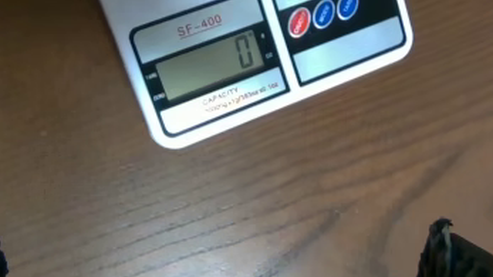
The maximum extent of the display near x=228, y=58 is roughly 5 centimeters.
